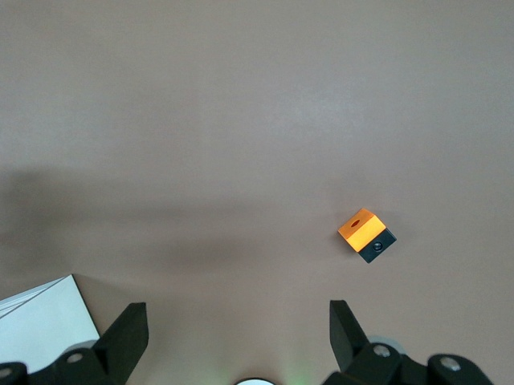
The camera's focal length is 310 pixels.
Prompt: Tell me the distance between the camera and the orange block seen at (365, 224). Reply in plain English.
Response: About 57.7 cm from the camera.

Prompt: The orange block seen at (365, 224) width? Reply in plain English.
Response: About 7.1 cm across.

